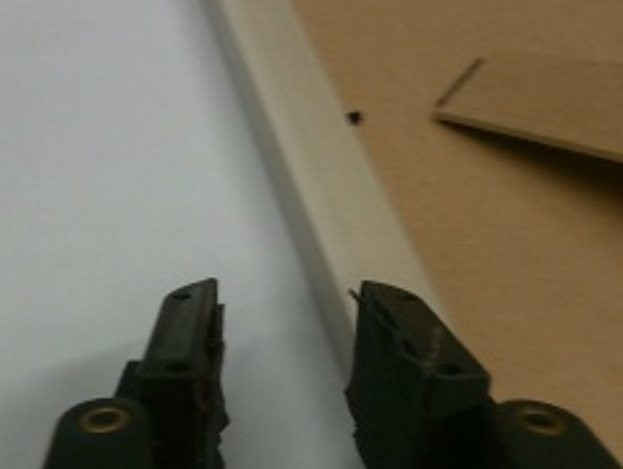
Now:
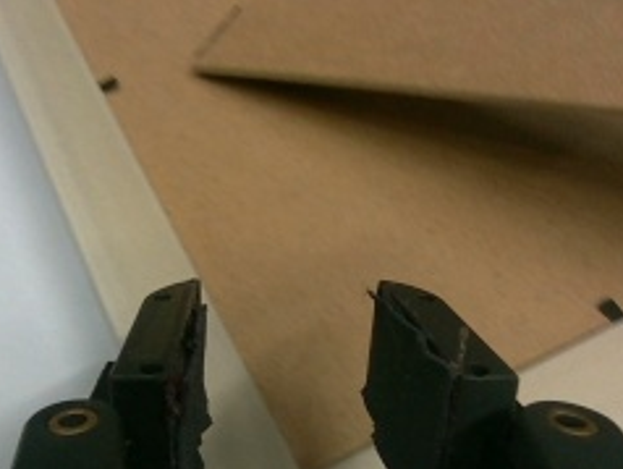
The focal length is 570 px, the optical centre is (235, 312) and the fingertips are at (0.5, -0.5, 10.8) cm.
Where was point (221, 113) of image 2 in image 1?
[464, 165]
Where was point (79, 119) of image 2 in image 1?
[329, 148]
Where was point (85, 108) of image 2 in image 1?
[334, 139]
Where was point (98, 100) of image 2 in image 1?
[347, 133]
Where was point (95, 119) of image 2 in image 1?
[343, 151]
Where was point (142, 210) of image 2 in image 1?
[386, 241]
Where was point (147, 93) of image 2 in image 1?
[391, 132]
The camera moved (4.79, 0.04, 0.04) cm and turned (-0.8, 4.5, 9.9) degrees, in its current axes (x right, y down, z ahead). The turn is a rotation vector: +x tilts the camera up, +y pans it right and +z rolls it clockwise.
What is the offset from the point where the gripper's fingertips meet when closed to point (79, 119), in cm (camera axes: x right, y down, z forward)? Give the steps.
Same point in image 1: (329, 148)
Lens distortion: small
Without the rotation = (329, 148) rotated by (0.8, -4.5, -9.9) degrees = (254, 131)
Shift in x = 254 - 79 = 175 px
Pixels from centre = 254 - 235 = 19 px
Depth = (focal length * move right - pixels from centre * move ahead) / shift = (570 * 4.79 - 19 * 0.04) / 175 = (2730.3 - 0.76) / 175 = 2729.54 / 175 = 15.6 cm
Right of the camera = (x - centre x) * depth / focal length = (79 - 235) * 15.6 / 570 = -4.3 cm
Down from the camera = (y - centre y) * depth / focal length = (119 - 312) * 15.6 / 570 = -5.3 cm
Offset = (right, down, depth) - fingertips = (-4.3, -5.3, 15.6) - (0.5, -0.5, 10.8) = (-4.8, -4.8, 4.8) cm
Would closing now pinch that exact spot? no
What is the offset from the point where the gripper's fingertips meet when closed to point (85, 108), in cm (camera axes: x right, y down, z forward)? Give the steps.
Same point in image 1: (334, 139)
Lens distortion: small
Without the rotation = (334, 139) rotated by (0.8, -4.5, -9.9) degrees = (257, 121)
Shift in x = 257 - 85 = 172 px
Pixels from centre = 257 - 235 = 22 px
Depth = (focal length * move right - pixels from centre * move ahead) / shift = (570 * 4.79 - 22 * 0.04) / 172 = (2730.3 - 0.88) / 172 = 2729.42 / 172 = 15.9 cm
Right of the camera = (x - centre x) * depth / focal length = (85 - 235) * 15.9 / 570 = -4.2 cm
Down from the camera = (y - centre y) * depth / focal length = (108 - 312) * 15.9 / 570 = -5.7 cm
Offset = (right, down, depth) - fingertips = (-4.2, -5.7, 15.9) - (0.5, -0.5, 10.8) = (-4.7, -5.2, 5.1) cm
Would closing now pinch that exact spot? no
